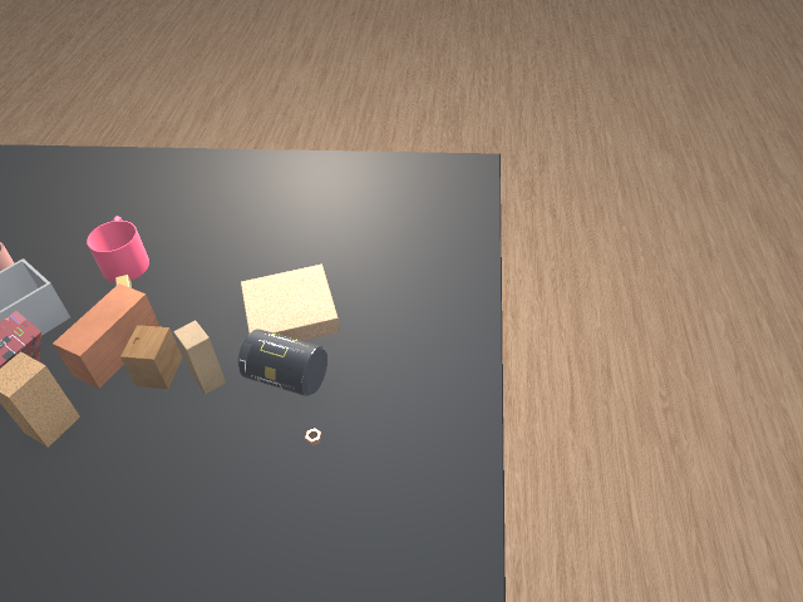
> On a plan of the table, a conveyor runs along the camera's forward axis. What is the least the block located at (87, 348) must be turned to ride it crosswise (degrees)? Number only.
63
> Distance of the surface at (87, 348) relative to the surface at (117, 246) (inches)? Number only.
12
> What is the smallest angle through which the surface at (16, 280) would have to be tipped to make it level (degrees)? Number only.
90
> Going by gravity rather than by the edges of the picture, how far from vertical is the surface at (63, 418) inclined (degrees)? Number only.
0
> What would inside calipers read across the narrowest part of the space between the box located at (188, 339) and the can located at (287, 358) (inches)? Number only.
1
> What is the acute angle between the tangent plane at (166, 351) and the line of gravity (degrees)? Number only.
1
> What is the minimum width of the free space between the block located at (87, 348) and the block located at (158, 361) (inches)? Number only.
1
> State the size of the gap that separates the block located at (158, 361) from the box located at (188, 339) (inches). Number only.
1
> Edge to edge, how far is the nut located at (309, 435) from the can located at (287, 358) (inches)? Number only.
2
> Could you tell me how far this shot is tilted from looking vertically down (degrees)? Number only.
44
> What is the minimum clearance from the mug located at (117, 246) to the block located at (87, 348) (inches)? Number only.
4
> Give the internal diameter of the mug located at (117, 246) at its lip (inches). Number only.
3
